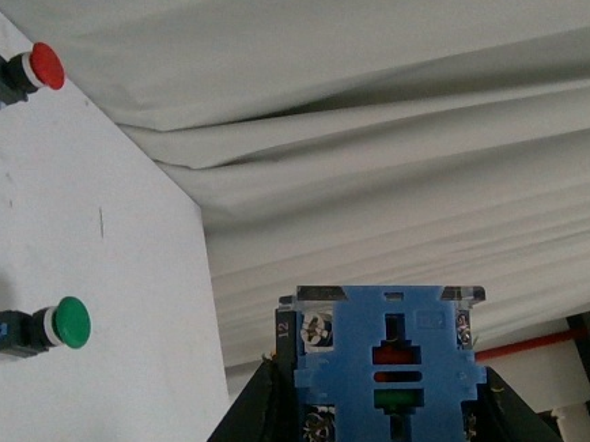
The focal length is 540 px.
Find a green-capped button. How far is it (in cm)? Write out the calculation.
Location: (71, 317)
Endpoints: (72, 297), (72, 347)
Size in pixels = 347 - 297 = 50 px
Real size: about 3.6 cm
Distance from the camera = focal length * real size / size in pixels = 540 * 3.6 / 50 = 38.9 cm
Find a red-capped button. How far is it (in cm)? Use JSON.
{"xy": [46, 65], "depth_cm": 43.2}
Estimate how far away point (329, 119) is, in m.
0.708
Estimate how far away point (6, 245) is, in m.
0.441
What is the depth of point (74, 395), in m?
0.478
